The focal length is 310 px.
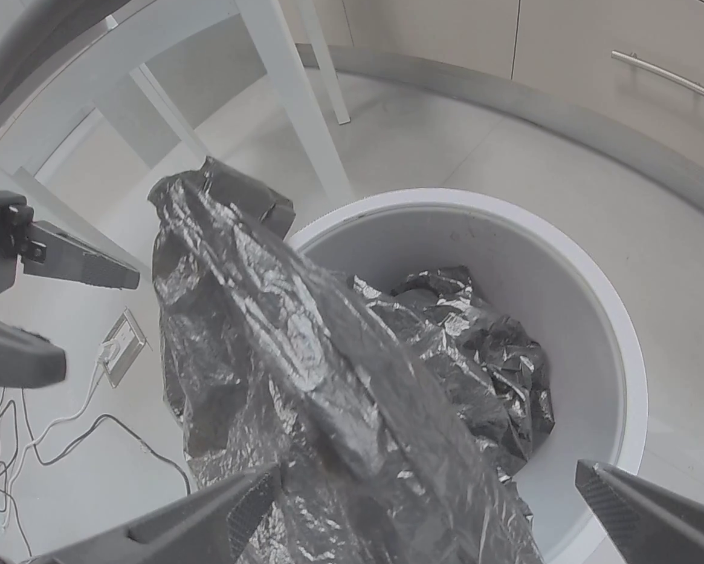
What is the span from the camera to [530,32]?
355 mm

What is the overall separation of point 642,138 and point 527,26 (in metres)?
0.27

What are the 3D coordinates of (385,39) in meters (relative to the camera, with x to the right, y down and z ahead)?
(0.047, -0.503, 0.565)

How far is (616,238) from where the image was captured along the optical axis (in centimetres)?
37.4

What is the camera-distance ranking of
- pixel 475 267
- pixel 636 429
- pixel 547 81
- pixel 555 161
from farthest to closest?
pixel 555 161
pixel 547 81
pixel 475 267
pixel 636 429

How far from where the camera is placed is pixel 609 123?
39.7 centimetres

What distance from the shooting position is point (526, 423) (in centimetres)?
14.3

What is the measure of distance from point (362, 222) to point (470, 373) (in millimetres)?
112

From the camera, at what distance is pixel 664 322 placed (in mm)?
294

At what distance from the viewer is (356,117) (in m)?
0.67

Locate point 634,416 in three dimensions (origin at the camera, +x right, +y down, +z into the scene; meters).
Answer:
(0.125, 0.060, 0.096)

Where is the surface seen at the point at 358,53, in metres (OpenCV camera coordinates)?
(-0.008, -0.587, 0.723)

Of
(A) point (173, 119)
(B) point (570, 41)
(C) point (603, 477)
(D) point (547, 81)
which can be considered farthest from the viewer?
(A) point (173, 119)

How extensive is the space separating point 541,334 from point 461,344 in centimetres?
7.7

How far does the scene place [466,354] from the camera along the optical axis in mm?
159

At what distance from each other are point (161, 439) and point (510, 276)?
0.54 meters

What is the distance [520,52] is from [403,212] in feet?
1.46

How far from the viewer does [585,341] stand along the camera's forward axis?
0.14 meters

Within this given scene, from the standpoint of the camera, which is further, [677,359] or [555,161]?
[555,161]

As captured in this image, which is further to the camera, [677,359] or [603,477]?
[677,359]

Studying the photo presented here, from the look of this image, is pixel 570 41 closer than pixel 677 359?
No

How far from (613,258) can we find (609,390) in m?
0.37

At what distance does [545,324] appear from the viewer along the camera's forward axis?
0.18m
